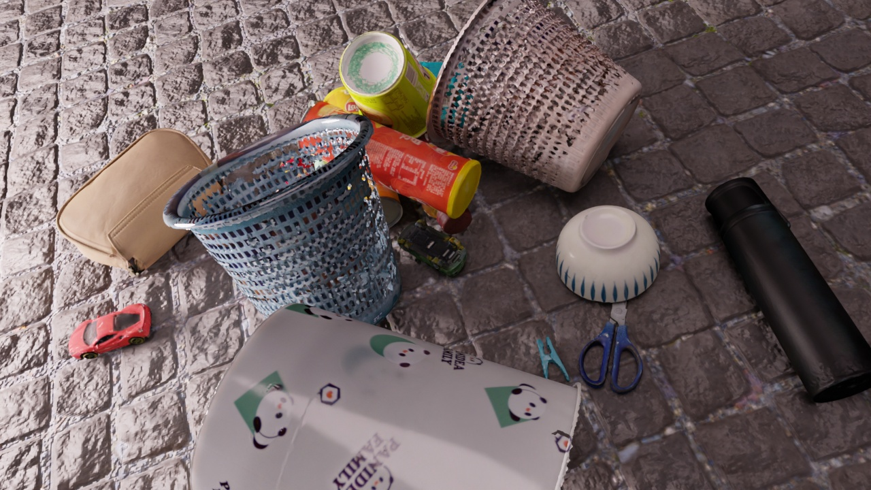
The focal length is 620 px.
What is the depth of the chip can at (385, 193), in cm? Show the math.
Opposite edges: (333, 89), (401, 218)
Actual size across the line of sight ≈ 19.7 cm
Apparent size = √((401 − 333)² + (218 − 89)²) = 146 px
Depth = focal length × actual size ÷ apparent size = 620 × 19.7 ÷ 146 = 83.7 cm
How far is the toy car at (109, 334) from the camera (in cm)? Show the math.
Opposite edges: (67, 344), (151, 319)
Actual size across the line of sight ≈ 10.8 cm
Apparent size = √((151 − 67)² + (344 − 319)²) = 88 px
Depth = focal length × actual size ÷ apparent size = 620 × 10.8 ÷ 88 = 76.1 cm
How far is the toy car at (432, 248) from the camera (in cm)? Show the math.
Opposite edges: (401, 231), (464, 264)
Actual size across the line of sight ≈ 8.7 cm
Apparent size = √((464 − 401)² + (264 − 231)²) = 71 px
Depth = focal length × actual size ÷ apparent size = 620 × 8.7 ÷ 71 = 76.0 cm
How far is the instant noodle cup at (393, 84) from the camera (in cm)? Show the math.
Opposite edges: (344, 49), (426, 131)
Actual size across the line of sight ≈ 14.1 cm
Apparent size = √((426 − 344)² + (131 − 49)²) = 116 px
Depth = focal length × actual size ÷ apparent size = 620 × 14.1 ÷ 116 = 75.4 cm
